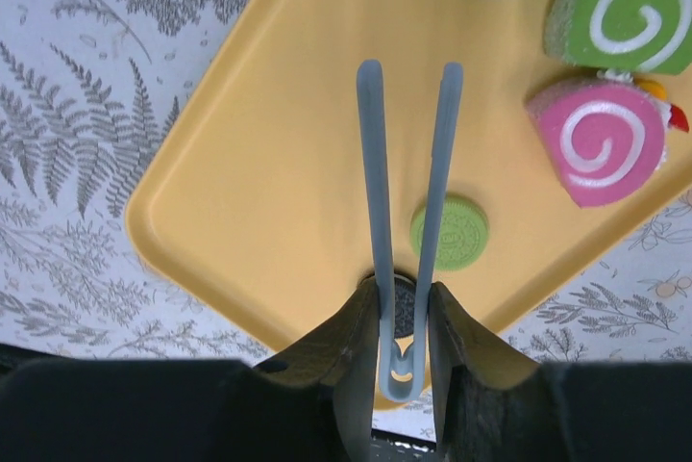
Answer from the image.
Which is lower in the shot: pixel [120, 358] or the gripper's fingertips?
pixel [120, 358]
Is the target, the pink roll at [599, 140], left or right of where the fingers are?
right
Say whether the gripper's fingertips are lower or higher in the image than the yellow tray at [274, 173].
lower
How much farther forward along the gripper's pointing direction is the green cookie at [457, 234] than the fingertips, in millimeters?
about 71 millimeters
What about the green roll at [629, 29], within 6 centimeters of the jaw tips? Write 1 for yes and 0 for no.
0
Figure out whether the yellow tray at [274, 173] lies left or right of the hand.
left
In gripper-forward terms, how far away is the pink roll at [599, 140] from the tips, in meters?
about 0.07 meters
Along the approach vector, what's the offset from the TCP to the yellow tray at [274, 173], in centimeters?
about 10 centimeters
